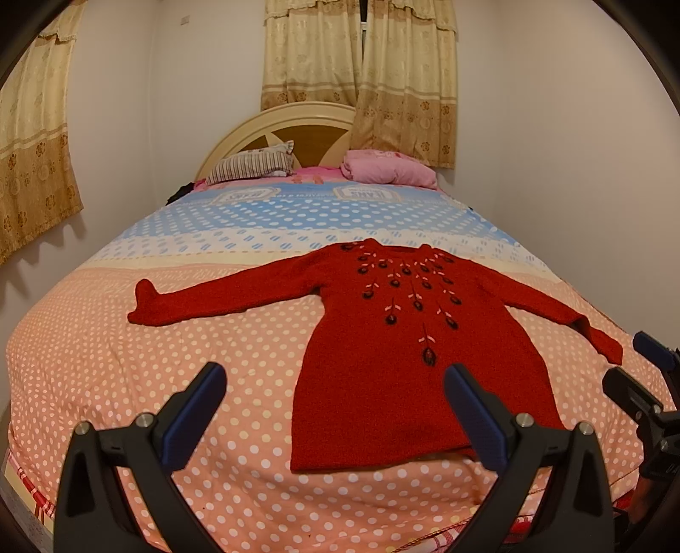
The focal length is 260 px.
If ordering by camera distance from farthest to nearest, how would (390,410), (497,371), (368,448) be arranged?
(497,371) → (390,410) → (368,448)

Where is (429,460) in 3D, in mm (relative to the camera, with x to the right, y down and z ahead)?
(95, 165, 201)

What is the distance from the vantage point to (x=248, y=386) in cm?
27.8

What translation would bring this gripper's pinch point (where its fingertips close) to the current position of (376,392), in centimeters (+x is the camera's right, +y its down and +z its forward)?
(4.8, 7.6, 13.5)

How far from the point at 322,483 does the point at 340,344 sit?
0.174 metres

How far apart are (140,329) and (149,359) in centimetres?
8.0

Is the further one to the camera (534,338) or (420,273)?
(420,273)

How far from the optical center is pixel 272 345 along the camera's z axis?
334mm

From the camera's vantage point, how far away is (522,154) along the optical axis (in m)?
1.302

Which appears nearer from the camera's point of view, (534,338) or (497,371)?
(497,371)

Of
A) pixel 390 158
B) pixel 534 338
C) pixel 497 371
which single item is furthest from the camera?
pixel 390 158

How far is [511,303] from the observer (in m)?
0.405

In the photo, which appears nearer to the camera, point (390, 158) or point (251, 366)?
point (251, 366)

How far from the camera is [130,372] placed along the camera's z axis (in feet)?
0.873

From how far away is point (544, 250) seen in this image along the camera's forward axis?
4.229 ft

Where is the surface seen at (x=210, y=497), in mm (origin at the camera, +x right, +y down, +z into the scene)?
(-116, 196, 168)

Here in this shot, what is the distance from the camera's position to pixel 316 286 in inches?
17.38

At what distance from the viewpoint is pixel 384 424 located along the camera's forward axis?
23.2 cm

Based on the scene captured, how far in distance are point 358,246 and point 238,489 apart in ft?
1.689

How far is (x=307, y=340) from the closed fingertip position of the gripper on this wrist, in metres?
0.220

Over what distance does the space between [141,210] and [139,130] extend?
70.4 cm

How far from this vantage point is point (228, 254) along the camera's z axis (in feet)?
1.857

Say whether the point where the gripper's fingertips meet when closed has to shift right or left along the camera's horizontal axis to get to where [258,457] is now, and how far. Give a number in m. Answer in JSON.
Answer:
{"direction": "left", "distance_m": 0.071}

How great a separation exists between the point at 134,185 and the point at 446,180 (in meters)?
2.522

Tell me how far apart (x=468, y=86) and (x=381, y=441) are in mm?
2280

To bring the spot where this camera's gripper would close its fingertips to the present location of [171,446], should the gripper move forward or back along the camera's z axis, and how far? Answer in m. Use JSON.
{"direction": "back", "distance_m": 0.073}

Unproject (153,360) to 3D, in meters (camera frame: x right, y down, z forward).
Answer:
(-0.250, 0.098, 0.292)
